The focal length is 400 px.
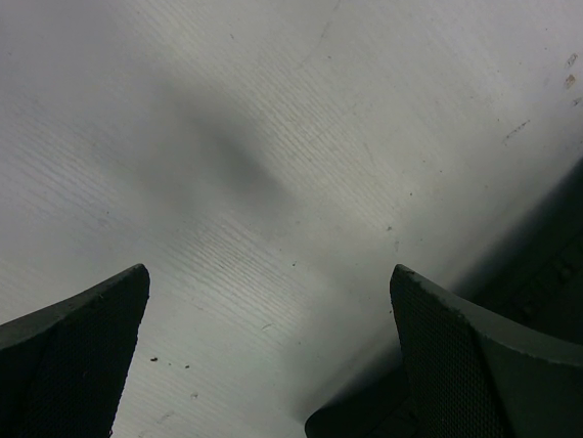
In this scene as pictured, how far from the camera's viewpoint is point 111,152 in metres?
0.185

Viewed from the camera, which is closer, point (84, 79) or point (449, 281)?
point (84, 79)

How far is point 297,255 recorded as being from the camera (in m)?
0.222

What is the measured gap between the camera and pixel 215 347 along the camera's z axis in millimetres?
229

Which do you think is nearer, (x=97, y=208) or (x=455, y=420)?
(x=455, y=420)

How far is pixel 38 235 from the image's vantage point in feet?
0.619

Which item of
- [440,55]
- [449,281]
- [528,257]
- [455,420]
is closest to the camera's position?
[455,420]

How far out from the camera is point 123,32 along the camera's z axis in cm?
17.1

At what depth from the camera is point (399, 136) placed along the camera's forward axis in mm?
214

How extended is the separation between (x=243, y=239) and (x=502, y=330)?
147 millimetres

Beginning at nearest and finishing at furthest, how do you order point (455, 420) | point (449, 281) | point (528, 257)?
1. point (455, 420)
2. point (528, 257)
3. point (449, 281)

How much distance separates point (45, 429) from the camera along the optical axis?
3.50 inches

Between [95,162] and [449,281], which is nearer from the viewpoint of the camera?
[95,162]

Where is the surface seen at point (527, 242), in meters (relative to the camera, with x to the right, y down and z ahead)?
(0.149, 0.015, 0.252)

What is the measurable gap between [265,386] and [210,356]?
0.138ft

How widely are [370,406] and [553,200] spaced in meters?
0.171

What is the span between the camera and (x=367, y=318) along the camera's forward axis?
246 mm

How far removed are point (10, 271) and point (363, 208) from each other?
18.3cm

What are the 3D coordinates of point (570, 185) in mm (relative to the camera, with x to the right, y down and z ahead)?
(173, -21, 247)

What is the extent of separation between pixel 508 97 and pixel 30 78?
0.239m

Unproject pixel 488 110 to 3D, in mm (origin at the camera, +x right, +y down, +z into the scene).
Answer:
(109, -60, 221)

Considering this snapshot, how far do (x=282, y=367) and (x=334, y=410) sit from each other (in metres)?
0.047

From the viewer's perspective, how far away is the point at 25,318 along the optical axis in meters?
0.097
